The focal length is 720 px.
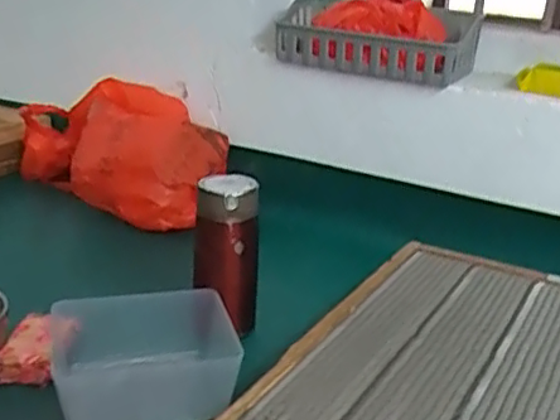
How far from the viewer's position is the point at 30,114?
1.15 metres

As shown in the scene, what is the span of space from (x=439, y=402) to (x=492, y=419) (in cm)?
3.8

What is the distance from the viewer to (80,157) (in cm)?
109.2

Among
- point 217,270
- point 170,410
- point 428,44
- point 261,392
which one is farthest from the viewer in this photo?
point 428,44

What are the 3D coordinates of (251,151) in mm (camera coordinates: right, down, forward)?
(-42, -87, 1075)

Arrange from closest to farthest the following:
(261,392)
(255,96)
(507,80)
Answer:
(261,392), (507,80), (255,96)

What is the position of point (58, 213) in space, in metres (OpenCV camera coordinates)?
(-0.313, 0.005, 1.017)

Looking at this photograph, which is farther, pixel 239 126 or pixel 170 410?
pixel 239 126

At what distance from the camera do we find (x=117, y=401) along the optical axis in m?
0.58

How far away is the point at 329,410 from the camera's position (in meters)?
0.50

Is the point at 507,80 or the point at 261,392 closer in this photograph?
the point at 261,392

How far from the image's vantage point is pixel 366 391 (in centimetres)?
52.3

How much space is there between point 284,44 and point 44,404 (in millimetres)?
591

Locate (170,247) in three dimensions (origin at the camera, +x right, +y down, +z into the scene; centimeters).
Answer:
(-15.5, 5.4, 102.1)

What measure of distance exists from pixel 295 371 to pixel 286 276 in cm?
56.2

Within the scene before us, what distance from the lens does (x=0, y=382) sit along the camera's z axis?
2.137 feet

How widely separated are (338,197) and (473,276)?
0.35 meters

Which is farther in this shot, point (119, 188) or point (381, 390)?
point (119, 188)

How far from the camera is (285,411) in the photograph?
0.50 meters

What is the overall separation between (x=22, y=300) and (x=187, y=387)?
0.51 meters

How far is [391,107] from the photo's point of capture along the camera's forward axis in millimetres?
955

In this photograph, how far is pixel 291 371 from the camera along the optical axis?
0.55 m

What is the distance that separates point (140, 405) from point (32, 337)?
15.5 cm
